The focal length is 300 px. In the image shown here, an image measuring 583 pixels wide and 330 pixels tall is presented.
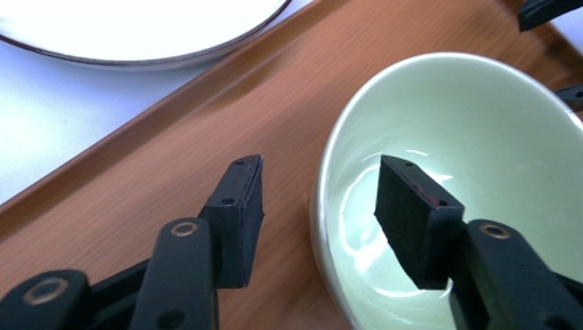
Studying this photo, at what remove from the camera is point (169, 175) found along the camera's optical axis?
128 millimetres

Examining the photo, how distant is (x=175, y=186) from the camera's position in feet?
0.409

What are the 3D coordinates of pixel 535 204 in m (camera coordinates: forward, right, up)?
(0.110, 0.091, -0.014)

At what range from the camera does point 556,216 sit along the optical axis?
0.361 ft

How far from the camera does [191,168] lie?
13.0 centimetres

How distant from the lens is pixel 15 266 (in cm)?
10.5

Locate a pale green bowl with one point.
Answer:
(475,117)

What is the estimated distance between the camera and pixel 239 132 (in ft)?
0.470

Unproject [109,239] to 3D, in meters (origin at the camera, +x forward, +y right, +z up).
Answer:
(0.113, -0.070, -0.029)

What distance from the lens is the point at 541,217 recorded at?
0.113 metres

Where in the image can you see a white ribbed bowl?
(138,26)

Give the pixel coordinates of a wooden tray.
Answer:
(227, 117)

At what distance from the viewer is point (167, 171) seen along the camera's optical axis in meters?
0.130
